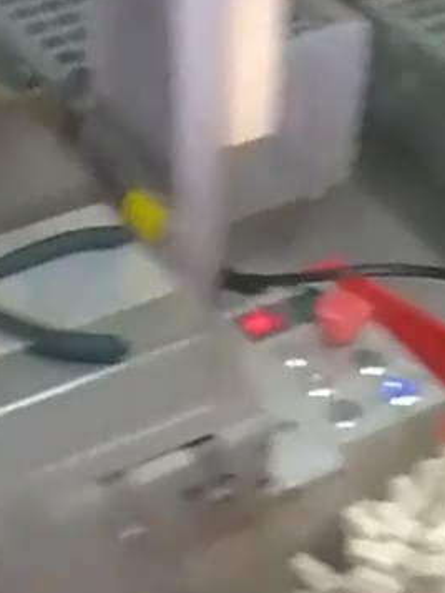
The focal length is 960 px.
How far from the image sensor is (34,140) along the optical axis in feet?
2.190

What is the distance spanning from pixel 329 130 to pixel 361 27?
0.098m

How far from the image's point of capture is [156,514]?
447mm

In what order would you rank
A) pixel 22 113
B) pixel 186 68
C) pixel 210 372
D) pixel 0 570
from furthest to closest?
pixel 22 113, pixel 186 68, pixel 210 372, pixel 0 570

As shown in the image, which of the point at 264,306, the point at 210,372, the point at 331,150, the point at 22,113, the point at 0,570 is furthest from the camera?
the point at 331,150

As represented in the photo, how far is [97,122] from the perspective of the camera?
2.114ft

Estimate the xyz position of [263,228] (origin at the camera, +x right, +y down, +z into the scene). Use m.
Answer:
(0.042, -0.071, 1.064)

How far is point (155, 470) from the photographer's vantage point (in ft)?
1.387

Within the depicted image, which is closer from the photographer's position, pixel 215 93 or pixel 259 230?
pixel 215 93

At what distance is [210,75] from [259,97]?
0.039 meters

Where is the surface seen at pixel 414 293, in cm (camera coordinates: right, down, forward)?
(21.2, -0.1, 111.0)

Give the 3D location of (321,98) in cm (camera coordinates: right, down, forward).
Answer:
(9.2, -18.5, 97.4)

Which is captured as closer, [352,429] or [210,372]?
[210,372]

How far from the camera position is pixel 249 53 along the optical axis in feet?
1.876

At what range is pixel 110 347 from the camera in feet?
1.445

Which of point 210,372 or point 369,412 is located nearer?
point 210,372

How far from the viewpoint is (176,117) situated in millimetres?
566

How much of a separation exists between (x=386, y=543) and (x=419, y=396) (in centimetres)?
10.2

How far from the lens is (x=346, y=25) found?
0.941 m

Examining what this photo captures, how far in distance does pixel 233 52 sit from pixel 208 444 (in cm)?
23.9

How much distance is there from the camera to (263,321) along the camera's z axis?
24.40 inches

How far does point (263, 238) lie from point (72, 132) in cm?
43.3

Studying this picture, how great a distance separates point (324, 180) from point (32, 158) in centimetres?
44.9
